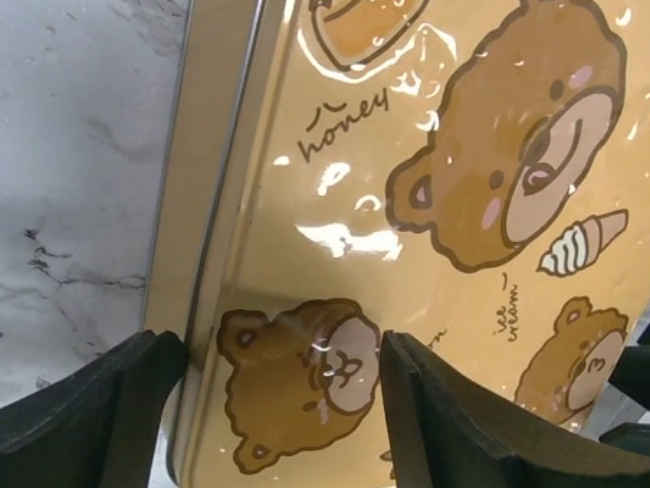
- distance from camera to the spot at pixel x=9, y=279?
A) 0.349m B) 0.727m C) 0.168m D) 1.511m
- C)
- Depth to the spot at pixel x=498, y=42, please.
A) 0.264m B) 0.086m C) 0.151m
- C)
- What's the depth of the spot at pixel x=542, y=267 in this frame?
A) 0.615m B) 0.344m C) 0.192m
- C)
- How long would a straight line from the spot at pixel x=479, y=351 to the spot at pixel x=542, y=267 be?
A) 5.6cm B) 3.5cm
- B)
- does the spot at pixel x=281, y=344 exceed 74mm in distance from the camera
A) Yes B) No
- A)
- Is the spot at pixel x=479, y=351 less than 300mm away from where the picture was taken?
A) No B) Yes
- B)
